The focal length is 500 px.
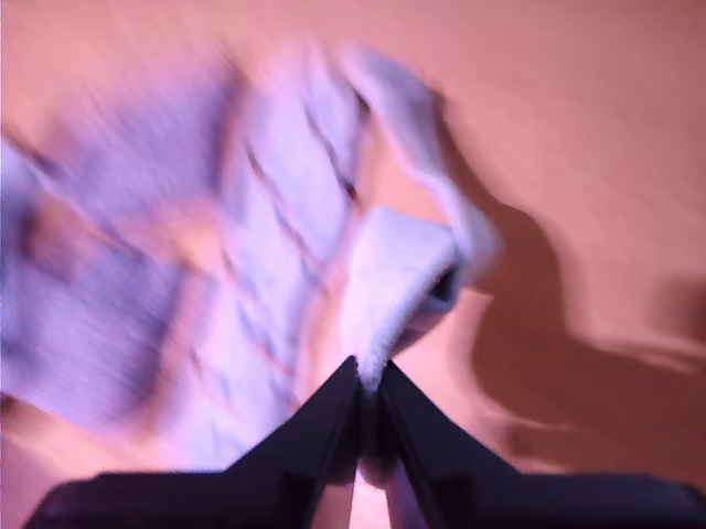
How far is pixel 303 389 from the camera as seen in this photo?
275mm

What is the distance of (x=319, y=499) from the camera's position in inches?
3.00

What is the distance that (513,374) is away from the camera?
249mm

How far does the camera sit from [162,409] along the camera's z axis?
0.975 ft

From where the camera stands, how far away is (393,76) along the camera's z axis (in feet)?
0.969

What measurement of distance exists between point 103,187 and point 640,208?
1.048 feet

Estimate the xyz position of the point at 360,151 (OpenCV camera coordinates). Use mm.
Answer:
(0, -67, 289)

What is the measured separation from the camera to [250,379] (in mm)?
278

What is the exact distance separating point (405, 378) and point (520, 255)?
0.536 ft

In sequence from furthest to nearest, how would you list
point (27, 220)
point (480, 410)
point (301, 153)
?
point (27, 220) → point (301, 153) → point (480, 410)

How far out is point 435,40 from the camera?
11.57 inches

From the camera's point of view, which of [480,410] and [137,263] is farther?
[137,263]

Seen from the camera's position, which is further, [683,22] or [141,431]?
[141,431]

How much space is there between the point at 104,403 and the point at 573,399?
26.6 centimetres

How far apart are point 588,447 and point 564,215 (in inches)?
4.46

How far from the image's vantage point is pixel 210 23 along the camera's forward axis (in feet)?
1.113

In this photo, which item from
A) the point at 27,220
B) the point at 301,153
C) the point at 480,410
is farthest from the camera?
the point at 27,220

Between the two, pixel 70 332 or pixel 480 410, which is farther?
pixel 70 332

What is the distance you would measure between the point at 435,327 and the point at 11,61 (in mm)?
384

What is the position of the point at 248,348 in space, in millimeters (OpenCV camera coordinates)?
(-63, 46, 284)

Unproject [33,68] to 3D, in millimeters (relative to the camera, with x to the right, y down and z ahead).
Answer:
(-246, -150, 377)

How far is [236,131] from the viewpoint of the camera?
31.7 centimetres
